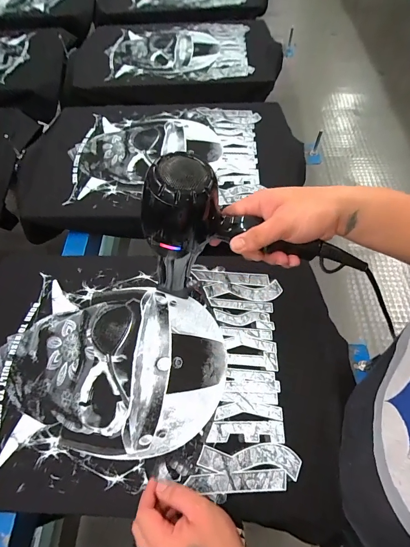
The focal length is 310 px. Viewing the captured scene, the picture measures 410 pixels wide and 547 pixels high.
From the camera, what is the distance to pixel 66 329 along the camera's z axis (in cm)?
53.9

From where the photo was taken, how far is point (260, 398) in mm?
473

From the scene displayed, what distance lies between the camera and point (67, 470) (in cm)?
43.5

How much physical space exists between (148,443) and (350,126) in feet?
7.760

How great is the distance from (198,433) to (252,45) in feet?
4.032

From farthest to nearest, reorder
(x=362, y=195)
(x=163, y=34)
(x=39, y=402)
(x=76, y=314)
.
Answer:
(x=163, y=34), (x=76, y=314), (x=39, y=402), (x=362, y=195)

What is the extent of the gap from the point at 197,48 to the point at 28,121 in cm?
58.7

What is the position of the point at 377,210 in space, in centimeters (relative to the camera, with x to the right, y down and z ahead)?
(18.7, -6.9, 33.7)

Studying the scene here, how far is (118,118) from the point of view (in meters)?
0.843

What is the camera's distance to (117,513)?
41.2cm

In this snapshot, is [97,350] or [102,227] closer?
[97,350]

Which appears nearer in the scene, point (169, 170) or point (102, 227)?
point (169, 170)

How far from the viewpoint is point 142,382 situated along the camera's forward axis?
0.490 meters

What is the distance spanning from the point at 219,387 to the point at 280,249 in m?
0.244

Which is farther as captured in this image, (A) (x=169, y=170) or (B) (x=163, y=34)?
(B) (x=163, y=34)

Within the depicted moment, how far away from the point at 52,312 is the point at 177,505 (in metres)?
0.371

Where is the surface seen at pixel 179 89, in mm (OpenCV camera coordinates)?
(-78, -556, 938)

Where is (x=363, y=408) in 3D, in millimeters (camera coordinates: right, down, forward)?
(178, 151, 350)

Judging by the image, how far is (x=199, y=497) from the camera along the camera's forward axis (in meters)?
0.356

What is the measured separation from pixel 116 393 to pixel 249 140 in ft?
2.128

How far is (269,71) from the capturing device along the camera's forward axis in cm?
114.3

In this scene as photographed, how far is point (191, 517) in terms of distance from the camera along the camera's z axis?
0.336 meters

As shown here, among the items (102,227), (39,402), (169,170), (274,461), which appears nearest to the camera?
(169,170)
